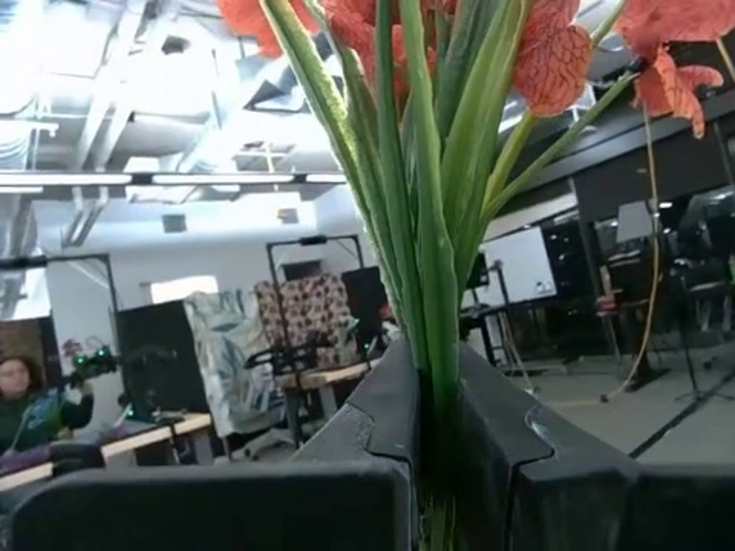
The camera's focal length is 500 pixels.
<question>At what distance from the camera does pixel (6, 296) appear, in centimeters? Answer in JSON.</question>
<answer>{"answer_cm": 301.0}</answer>
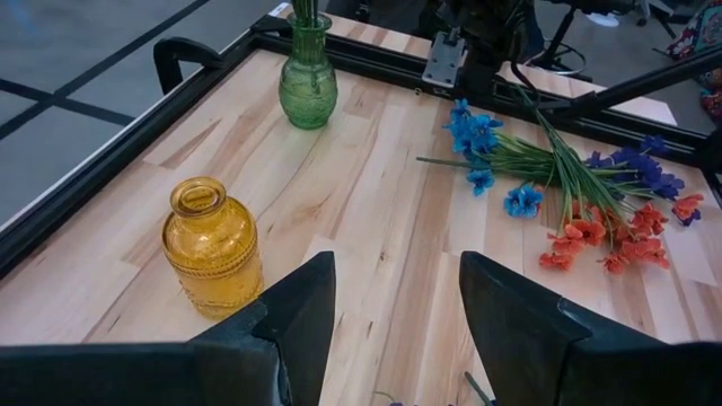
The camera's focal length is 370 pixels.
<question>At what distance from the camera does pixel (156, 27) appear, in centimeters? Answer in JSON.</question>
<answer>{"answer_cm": 229.9}</answer>
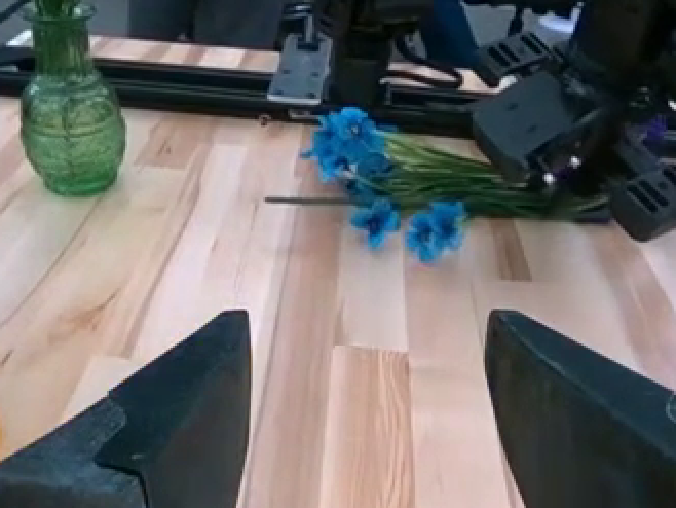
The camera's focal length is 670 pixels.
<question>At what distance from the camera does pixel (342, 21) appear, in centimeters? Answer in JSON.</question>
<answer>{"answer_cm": 57.1}</answer>
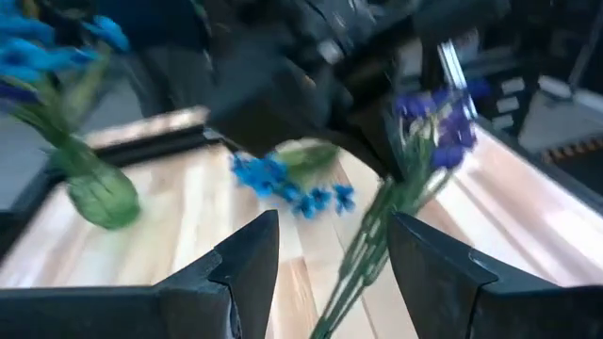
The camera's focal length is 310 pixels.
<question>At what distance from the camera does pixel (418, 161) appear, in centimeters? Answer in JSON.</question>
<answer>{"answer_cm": 21.2}</answer>
